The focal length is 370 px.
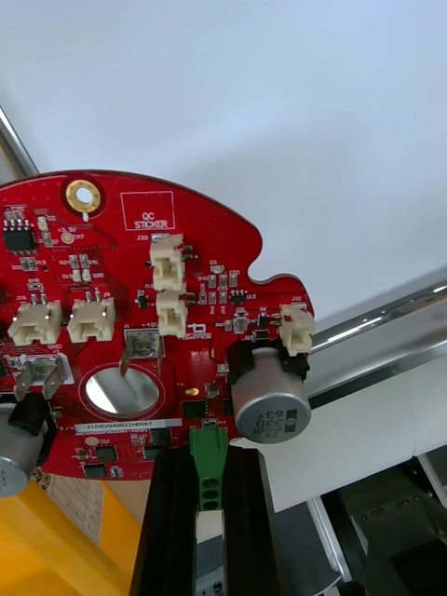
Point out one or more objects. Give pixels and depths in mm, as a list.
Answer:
- round red circuit board (140, 307): 89 mm

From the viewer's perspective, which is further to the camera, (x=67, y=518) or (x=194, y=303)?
(x=67, y=518)

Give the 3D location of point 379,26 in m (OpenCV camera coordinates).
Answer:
(0.066, -0.106, 0.145)

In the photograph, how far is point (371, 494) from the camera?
0.520 m

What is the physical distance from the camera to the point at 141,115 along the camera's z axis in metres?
0.146

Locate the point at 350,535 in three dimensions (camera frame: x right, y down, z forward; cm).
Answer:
(19.2, 34.9, 51.1)

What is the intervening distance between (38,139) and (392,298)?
19.4 centimetres

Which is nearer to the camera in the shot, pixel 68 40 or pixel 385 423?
pixel 68 40

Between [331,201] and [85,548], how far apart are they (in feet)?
0.654

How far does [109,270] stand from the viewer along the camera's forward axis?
0.084 meters

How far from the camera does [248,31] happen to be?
0.455ft

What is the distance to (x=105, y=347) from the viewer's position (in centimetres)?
9.4

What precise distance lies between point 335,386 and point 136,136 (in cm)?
15.5

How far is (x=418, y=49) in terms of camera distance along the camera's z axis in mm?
152

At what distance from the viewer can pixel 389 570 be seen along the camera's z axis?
18.44 inches

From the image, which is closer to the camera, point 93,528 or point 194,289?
point 194,289

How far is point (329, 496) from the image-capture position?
0.552m

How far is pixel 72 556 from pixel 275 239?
0.172 metres
